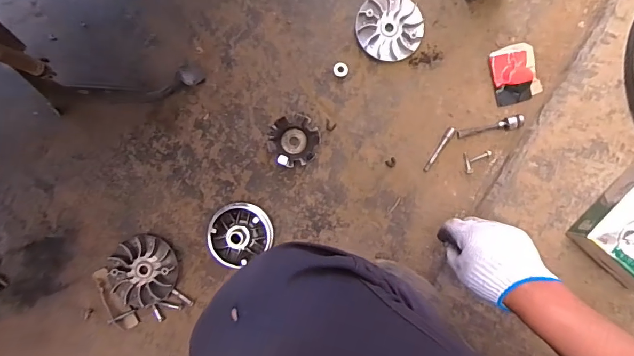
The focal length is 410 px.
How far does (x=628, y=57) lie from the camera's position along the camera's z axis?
0.647 meters

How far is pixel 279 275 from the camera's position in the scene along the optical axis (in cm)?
28.2

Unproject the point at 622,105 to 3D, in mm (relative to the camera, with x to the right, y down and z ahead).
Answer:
(478, -114, 647)

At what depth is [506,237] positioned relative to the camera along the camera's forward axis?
0.508 meters

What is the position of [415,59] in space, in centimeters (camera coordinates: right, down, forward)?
(16.4, -19.7, 68.9)

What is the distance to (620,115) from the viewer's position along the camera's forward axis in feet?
2.124

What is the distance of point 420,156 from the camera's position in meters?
0.685

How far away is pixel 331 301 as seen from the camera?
298 mm

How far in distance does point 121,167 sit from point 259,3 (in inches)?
13.91

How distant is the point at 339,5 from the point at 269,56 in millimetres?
145

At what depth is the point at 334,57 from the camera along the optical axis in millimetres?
684

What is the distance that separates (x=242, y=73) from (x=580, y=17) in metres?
0.574

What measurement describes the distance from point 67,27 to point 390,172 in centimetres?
59.9

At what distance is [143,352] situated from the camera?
0.672 m

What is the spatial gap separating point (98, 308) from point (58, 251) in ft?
0.376

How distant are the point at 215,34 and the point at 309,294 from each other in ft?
1.758

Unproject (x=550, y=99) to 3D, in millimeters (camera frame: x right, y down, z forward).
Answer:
(376, -126, 666)

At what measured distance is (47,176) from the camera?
0.679 m
